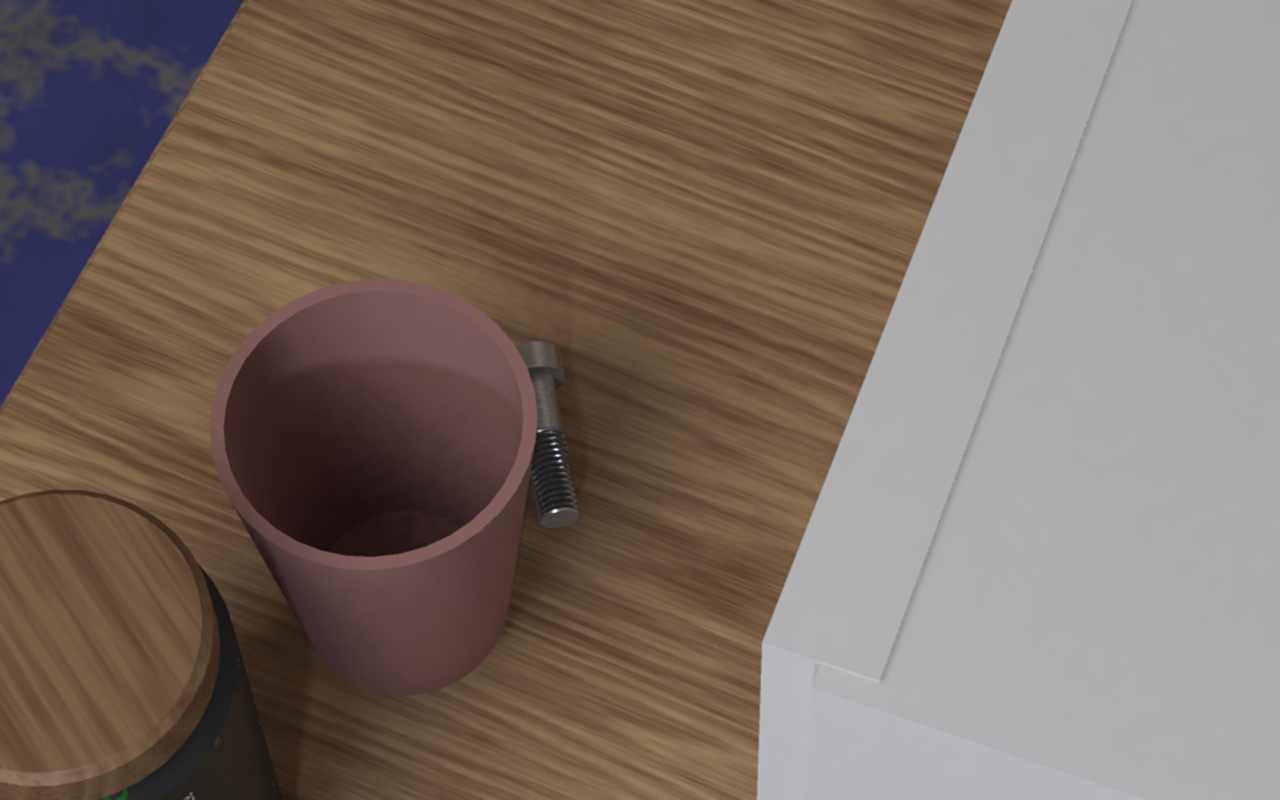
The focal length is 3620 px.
In camera coordinates, the surface at (148, 630) has a depth of 718 millimetres.
In camera coordinates, the cup at (382, 472) has a depth of 849 millimetres.
In camera coordinates, the bolt at (549, 437) has a depth of 862 millimetres.
In camera coordinates, the surface at (518, 512) has a depth of 786 millimetres.
In camera coordinates, the surface at (583, 390) has a depth of 882 millimetres.
In camera coordinates, the surface at (1041, 245) has a depth of 478 millimetres.
Depth comparison of the surface at (125, 206) and the surface at (1247, 203): the farther is the surface at (125, 206).
